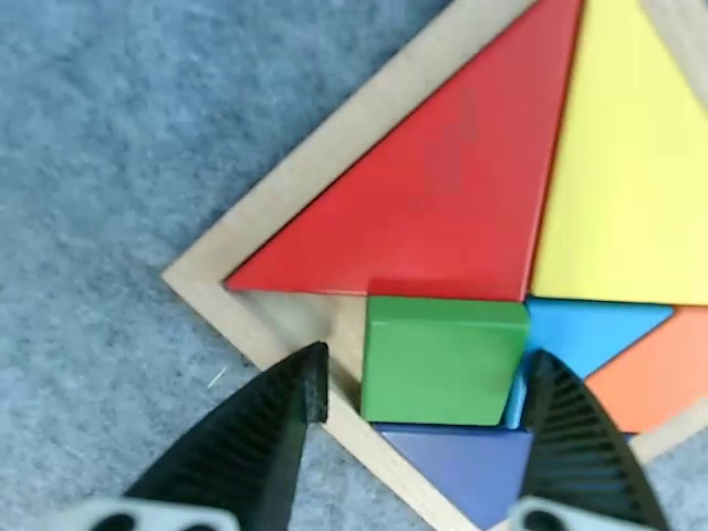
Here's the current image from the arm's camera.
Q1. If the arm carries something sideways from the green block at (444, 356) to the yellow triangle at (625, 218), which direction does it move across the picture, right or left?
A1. Right.

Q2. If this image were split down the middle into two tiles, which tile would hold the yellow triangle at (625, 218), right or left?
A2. Right.

